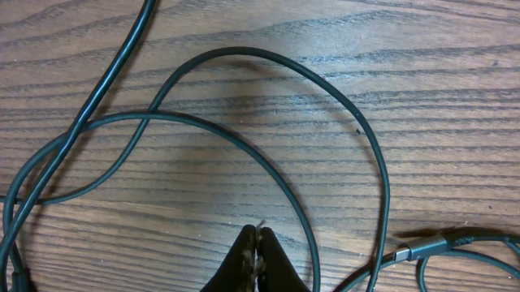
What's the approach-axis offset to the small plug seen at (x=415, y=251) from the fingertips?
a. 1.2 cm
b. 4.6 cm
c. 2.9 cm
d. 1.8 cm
c
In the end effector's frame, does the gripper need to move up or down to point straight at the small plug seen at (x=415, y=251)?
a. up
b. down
b
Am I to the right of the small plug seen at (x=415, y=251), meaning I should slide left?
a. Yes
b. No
b
